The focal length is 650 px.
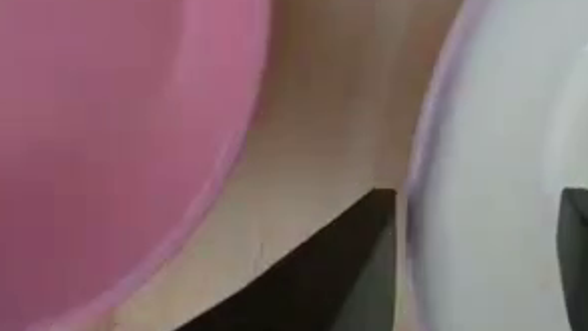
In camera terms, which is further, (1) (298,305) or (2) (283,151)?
(2) (283,151)

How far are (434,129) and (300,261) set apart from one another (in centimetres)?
5.4

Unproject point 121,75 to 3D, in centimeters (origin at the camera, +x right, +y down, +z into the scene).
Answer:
(-5.3, -2.9, 21.4)

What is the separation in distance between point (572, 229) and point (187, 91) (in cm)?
14.5

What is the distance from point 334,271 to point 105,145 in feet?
0.509

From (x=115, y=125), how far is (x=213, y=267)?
0.055m

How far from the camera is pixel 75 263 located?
163 millimetres

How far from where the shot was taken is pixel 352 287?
0.071 meters

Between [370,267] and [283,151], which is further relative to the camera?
[283,151]

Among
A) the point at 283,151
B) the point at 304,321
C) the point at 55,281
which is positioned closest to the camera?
the point at 304,321

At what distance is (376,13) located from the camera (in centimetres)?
20.1

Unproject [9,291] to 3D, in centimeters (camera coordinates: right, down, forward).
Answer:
(-6.3, 2.8, 16.4)

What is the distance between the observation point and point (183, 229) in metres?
0.144

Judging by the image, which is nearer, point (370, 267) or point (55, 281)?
point (370, 267)

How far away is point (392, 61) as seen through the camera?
0.203 meters

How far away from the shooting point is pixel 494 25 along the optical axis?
0.403ft

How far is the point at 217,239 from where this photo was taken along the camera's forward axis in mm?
220

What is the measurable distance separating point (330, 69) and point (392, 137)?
0.097 ft

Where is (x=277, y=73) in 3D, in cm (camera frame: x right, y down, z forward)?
(-0.4, -2.9, 20.8)

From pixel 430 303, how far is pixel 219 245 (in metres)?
0.102

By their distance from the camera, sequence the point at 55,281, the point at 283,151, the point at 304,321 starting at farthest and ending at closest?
the point at 283,151
the point at 55,281
the point at 304,321

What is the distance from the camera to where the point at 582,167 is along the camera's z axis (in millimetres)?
163

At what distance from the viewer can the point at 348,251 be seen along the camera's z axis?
0.081 m
